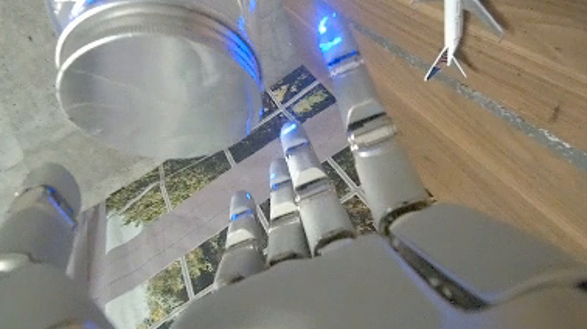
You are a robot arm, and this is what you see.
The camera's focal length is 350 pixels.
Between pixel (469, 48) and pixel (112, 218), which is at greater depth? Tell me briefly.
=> Depth comparison of pixel (469, 48) and pixel (112, 218): the farther is pixel (112, 218).
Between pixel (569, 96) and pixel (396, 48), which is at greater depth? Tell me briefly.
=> Depth comparison of pixel (569, 96) and pixel (396, 48): the farther is pixel (396, 48).
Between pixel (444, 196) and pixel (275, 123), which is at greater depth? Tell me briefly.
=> Depth comparison of pixel (444, 196) and pixel (275, 123): the farther is pixel (275, 123).
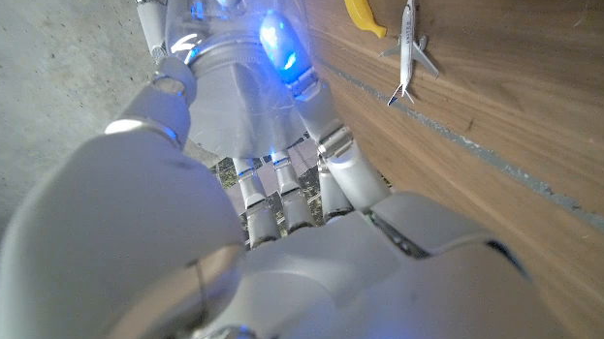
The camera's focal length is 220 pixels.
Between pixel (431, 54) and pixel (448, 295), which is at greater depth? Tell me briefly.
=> Depth comparison of pixel (431, 54) and pixel (448, 295): the farther is pixel (431, 54).
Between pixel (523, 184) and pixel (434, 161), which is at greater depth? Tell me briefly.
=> Depth comparison of pixel (523, 184) and pixel (434, 161): the farther is pixel (434, 161).
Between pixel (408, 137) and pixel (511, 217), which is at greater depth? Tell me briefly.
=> Depth comparison of pixel (408, 137) and pixel (511, 217): the farther is pixel (408, 137).
